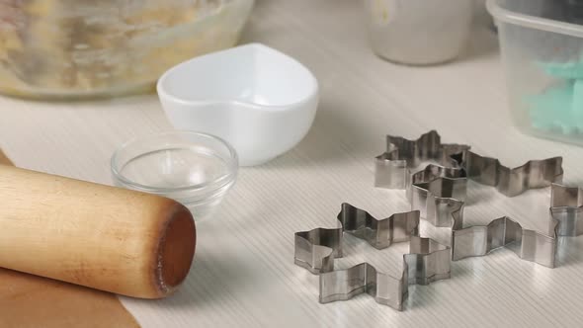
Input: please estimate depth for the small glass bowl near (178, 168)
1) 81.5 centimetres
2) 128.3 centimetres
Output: 1
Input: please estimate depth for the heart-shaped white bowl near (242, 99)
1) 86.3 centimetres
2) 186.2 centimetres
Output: 1
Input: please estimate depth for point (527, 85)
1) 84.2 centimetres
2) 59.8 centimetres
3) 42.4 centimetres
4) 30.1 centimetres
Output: 1
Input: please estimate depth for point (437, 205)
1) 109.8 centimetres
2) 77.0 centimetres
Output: 2
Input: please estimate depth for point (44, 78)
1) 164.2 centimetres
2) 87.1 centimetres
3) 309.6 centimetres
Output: 2
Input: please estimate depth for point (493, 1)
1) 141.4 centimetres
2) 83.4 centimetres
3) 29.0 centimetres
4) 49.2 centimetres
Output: 2
